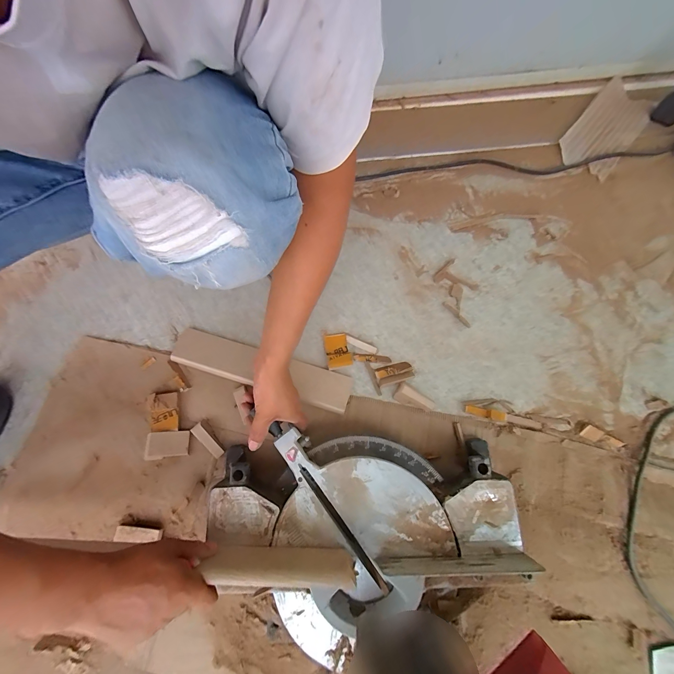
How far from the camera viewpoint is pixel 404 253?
0.635 metres

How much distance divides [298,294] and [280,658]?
21.18 inches

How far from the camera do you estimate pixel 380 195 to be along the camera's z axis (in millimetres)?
671

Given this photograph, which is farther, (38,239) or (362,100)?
(362,100)

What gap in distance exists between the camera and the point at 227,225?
197mm

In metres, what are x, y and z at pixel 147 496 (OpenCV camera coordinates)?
(-0.321, 0.270, 0.500)

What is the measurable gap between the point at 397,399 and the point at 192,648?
49.3cm

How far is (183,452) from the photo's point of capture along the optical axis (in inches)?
20.39

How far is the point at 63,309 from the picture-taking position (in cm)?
59.5

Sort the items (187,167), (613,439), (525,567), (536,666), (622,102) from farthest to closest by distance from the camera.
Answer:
(622,102) → (613,439) → (525,567) → (536,666) → (187,167)

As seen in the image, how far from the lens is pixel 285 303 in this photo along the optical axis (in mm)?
394

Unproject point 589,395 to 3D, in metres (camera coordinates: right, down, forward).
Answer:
(0.462, 0.108, 0.541)

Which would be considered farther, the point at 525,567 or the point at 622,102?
the point at 622,102

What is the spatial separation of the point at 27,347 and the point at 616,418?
43.42 inches

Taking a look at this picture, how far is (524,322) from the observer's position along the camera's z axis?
593 mm

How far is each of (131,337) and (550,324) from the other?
0.827 meters

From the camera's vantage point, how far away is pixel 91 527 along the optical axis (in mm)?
484

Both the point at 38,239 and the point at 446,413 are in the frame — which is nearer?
the point at 38,239

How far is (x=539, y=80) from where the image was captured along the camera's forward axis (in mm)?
738

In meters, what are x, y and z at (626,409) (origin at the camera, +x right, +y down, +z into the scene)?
(0.518, 0.130, 0.530)

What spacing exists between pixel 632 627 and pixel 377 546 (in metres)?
0.403

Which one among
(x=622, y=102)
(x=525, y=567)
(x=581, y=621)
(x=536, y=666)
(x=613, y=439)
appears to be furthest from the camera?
(x=622, y=102)

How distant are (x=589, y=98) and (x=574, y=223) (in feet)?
1.203
